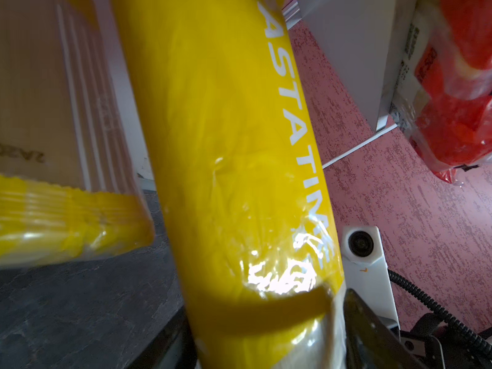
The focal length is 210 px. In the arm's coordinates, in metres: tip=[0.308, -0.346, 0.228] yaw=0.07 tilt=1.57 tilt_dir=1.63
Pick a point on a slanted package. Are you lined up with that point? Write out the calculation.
Slanted package: pixel (477, 46)
Going straight down, the gripper lands at: (274, 300)
Offset right in the picture: about -0.038 m, ignoring height (the point only appears right of the landing spot because of the viewpoint)
Offset up in the picture: about 0.027 m
Picture right, in the arm's axes = (cos(yaw), sin(yaw)) = (cos(0.07), sin(0.07)) = (0.998, 0.070)
Picture up, in the arm's axes = (-sin(yaw), cos(yaw)) = (-0.070, 0.998)
Move = offset right * picture right + offset up * picture up = -0.038 * (0.998, 0.070) + 0.027 * (-0.070, 0.998) = (-0.040, 0.024) m
Goal = tip + move = (0.308, -0.346) + (-0.040, 0.024) = (0.268, -0.322) m
Length of the move = sqrt((-0.040)^2 + 0.024^2) = 0.047 m
Lined up (within 0.02 m)? 0.047 >= 0.02, so no
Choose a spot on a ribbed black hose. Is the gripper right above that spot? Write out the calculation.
Ribbed black hose: pixel (479, 345)
Going straight down, the gripper lands at: (274, 300)
Offset right in the picture: about 0.197 m
Offset up in the picture: about 0.038 m, ignoring height (the point only appears below the landing spot because of the viewpoint)
Picture right, in the arm's axes = (cos(yaw), sin(yaw)) = (cos(0.07), sin(0.07)) = (0.998, 0.070)
Picture up, in the arm's axes = (-sin(yaw), cos(yaw)) = (-0.070, 0.998)
Move = offset right * picture right + offset up * picture up = 0.197 * (0.998, 0.070) + 0.038 * (-0.070, 0.998) = (0.194, 0.052) m
Goal = tip + move = (0.308, -0.346) + (0.194, 0.052) = (0.502, -0.294) m
Length of the move = sqrt(0.194^2 + 0.052^2) = 0.201 m
Lined up (within 0.02 m)? 0.201 >= 0.02, so no
